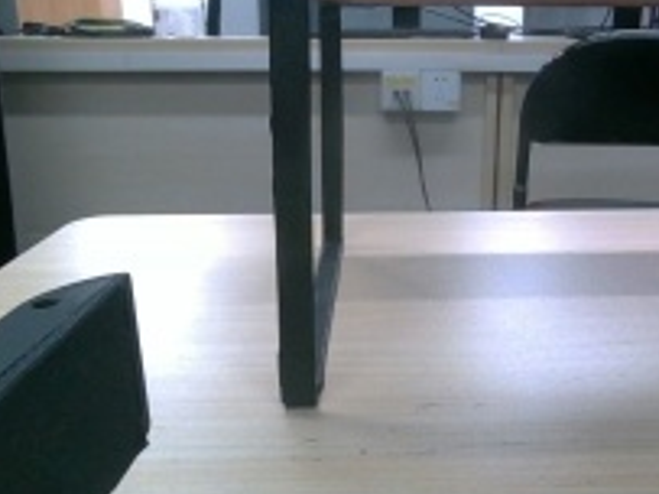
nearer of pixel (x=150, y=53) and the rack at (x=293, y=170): The rack at (x=293, y=170)
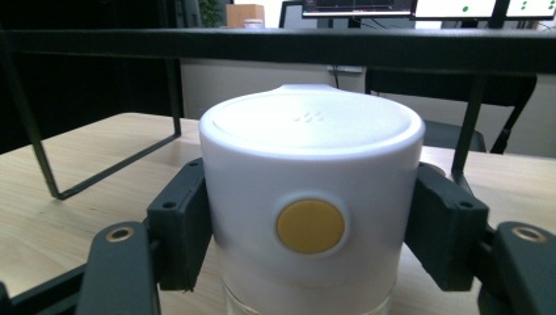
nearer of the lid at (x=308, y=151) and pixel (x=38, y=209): The lid at (x=308, y=151)
